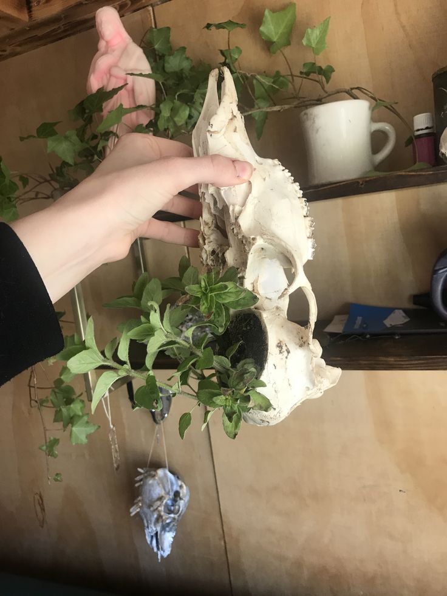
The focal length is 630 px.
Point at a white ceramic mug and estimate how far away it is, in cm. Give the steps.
Position in the image: (342, 141)
Edges: (308, 155), (389, 124)
Size in the image = sqrt((389 - 308)**2 + (155 - 124)**2) = 87 px
True size ~ 11.2 cm
Distance from the camera = focal length * true size / size in the image = 630 * 11.2 / 87 = 81.1 cm
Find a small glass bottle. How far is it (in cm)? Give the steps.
Position in the image: (424, 138)
Edges: (423, 113), (426, 163)
Size in the image = sqrt((426 - 423)**2 + (163 - 113)**2) = 50 px
True size ~ 6.2 cm
Distance from the camera = focal length * true size / size in the image = 630 * 6.2 / 50 = 78.1 cm
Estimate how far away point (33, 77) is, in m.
1.146
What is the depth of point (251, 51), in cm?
96.0
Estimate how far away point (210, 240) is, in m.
0.763
